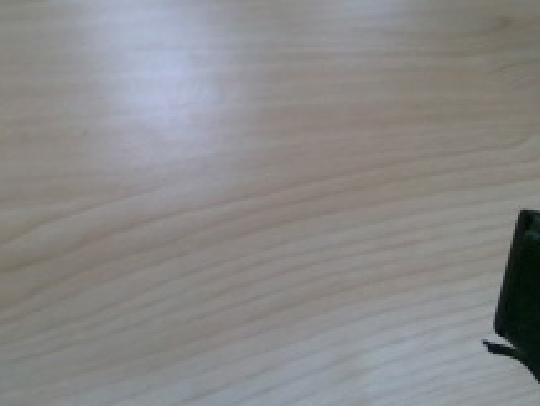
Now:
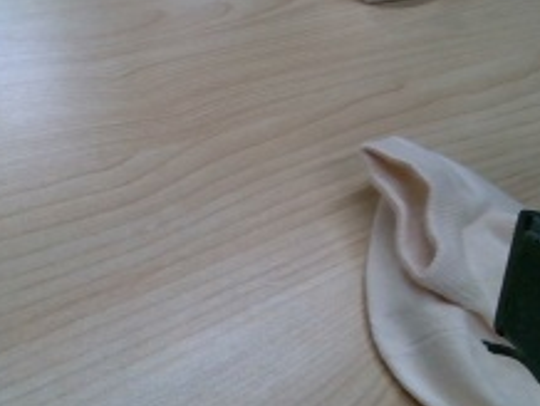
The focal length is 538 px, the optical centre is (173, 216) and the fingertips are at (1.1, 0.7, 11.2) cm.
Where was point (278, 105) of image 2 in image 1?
out of view
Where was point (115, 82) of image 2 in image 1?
[488, 76]
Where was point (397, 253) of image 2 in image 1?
out of view
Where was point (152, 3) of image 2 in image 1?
[498, 10]
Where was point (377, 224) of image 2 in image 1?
out of view
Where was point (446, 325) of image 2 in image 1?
out of view
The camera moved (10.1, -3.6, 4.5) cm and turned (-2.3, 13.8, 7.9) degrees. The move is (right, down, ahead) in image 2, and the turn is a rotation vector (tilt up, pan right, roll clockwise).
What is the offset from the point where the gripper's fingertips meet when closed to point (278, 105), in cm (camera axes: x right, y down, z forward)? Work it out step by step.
Same point in image 1: out of view, so can't triangulate
Depth: about 24.6 cm
Right of the camera = (x - centre x) * depth / focal length = (278 - 173) * 24.6 / 538 = 4.8 cm
Down from the camera = (y - centre y) * depth / focal length = (105 - 216) * 24.6 / 538 = -5.1 cm
Offset = (right, down, depth) - fingertips = (4.8, -5.1, 24.6) - (1.1, 0.7, 11.2) = (3.7, -5.8, 13.4) cm
Between the fingers? no
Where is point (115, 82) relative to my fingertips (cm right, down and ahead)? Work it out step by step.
Same point in image 1: (488, 76)
Lens distortion: small
Corrected for the turn = (488, 76) rotated by (2.3, -13.8, -7.9) degrees = (315, 37)
Parallax in x = 315 - 115 = 200 px
Pixels from centre = 315 - 173 = 142 px
Depth = (focal length * move right - pixels from centre * move ahead) / parallax = (538 * 10.1 - 142 * 4.5) / 200 = (5433.8 - 639) / 200 = 4794.8 / 200 = 24.0 cm
Right of the camera = (x - centre x) * depth / focal length = (115 - 173) * 24.0 / 538 = -2.6 cm
Down from the camera = (y - centre y) * depth / focal length = (82 - 216) * 24.0 / 538 = -6.0 cm
Offset = (right, down, depth) - fingertips = (-2.6, -6.0, 24.0) - (1.1, 0.7, 11.2) = (-3.7, -6.7, 12.8) cm
Between the fingers? no
